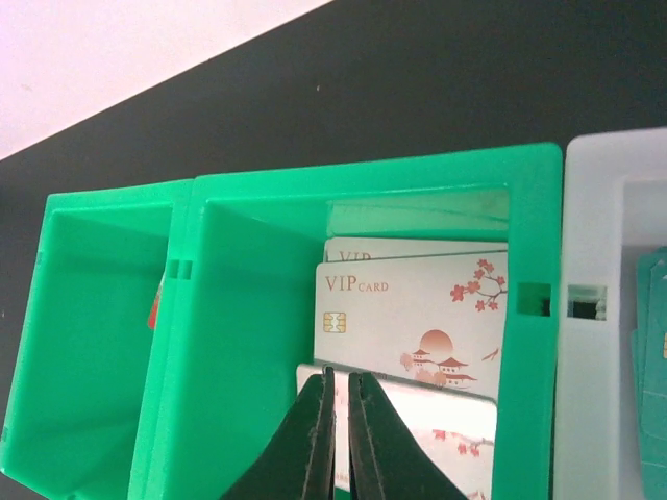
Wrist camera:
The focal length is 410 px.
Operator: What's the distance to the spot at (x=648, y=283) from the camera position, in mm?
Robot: Its depth is about 130 mm.
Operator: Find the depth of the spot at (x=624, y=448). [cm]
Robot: Looks like 13.0 cm.
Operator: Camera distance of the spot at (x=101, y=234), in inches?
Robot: Depth: 8.9 in.
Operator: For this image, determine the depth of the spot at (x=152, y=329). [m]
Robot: The spot at (x=152, y=329) sits about 0.255 m away.
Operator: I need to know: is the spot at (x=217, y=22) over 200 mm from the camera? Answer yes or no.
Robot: yes
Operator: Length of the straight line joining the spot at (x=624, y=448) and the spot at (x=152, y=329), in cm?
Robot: Roughly 24.1 cm.
